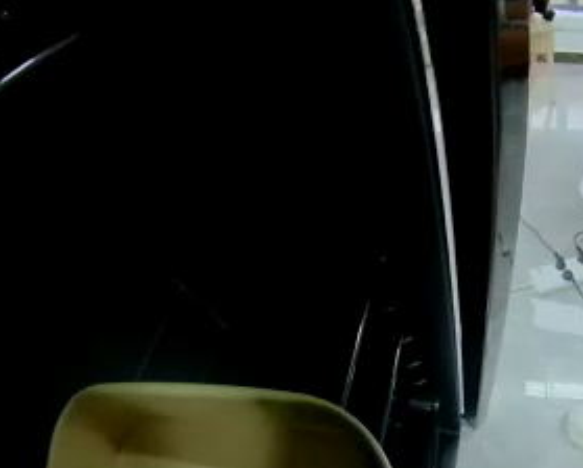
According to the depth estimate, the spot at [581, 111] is 1662 mm from the camera.
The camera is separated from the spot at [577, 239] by 958 mm.
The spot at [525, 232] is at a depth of 1106 mm.
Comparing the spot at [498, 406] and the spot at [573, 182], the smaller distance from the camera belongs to the spot at [498, 406].
